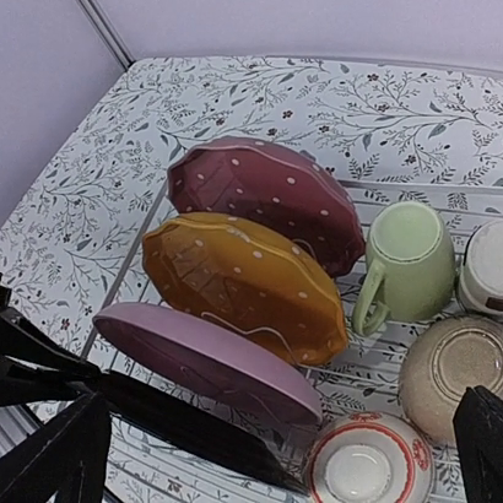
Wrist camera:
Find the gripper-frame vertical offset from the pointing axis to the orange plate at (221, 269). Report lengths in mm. Down by 102 millimetres
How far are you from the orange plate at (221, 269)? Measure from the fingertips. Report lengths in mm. Approx. 247 millimetres
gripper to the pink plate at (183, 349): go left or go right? Left
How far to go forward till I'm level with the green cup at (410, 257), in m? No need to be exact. Approx. 0.19 metres
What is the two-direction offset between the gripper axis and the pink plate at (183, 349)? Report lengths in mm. Left by 60 millimetres; down by 100 millimetres
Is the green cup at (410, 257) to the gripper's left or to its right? Right
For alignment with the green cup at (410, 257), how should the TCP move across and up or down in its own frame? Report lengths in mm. Right by 97 millimetres; down by 71 millimetres
